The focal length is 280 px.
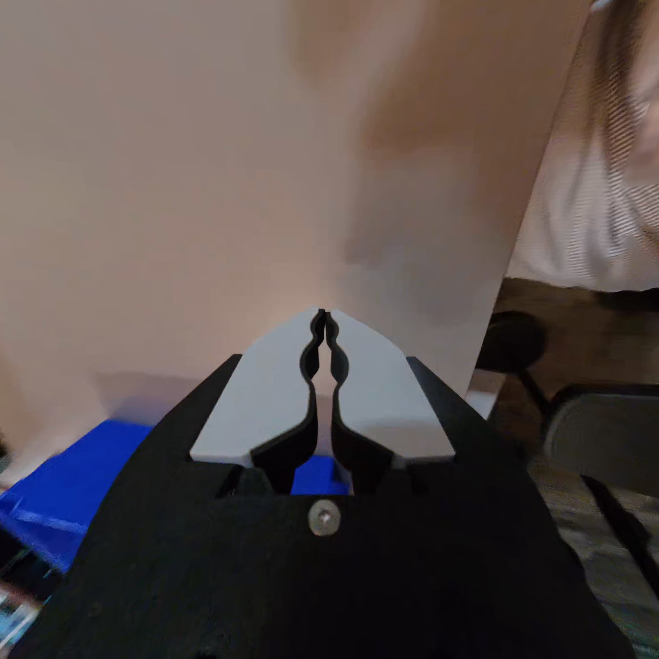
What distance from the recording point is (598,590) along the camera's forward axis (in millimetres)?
1532

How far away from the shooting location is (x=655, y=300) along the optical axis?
0.776 m

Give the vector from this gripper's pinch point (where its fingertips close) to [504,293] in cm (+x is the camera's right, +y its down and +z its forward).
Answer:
(53.8, -10.0, 70.4)

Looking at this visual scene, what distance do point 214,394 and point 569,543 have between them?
2.074 metres

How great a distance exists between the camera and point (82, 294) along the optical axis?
22.5cm

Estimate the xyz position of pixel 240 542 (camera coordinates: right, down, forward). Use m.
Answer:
(-0.015, 0.036, 0.047)

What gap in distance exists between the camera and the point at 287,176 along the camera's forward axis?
15.2cm

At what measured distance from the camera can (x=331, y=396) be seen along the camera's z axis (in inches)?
9.10

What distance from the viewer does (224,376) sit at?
0.087m

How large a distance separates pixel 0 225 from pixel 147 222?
127 millimetres

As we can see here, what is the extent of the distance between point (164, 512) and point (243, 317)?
0.530 feet

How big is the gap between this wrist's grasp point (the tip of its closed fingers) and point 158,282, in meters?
0.141

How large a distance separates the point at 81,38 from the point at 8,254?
17.5 cm

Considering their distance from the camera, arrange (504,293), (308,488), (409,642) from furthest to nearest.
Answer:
(504,293) → (308,488) → (409,642)

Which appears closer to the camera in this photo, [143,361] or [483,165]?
[483,165]

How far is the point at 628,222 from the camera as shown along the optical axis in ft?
0.656

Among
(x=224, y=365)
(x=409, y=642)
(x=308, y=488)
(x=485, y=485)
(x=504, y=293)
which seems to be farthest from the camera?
(x=504, y=293)

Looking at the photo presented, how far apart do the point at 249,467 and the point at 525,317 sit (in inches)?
39.07

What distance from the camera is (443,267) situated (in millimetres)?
161

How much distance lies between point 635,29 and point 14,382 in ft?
1.945

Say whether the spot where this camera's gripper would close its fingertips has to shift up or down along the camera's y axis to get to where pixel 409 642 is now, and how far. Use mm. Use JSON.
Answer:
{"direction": "down", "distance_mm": 52}

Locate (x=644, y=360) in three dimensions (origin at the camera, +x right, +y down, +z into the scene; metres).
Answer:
(0.980, 0.096, 0.860)

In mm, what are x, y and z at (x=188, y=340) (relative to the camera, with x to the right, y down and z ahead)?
(-117, 9, 229)

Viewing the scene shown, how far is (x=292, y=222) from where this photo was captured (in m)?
0.164

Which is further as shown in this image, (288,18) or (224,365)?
(288,18)

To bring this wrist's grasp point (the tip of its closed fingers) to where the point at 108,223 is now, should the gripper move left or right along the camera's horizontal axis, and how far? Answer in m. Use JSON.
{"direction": "left", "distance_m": 0.148}
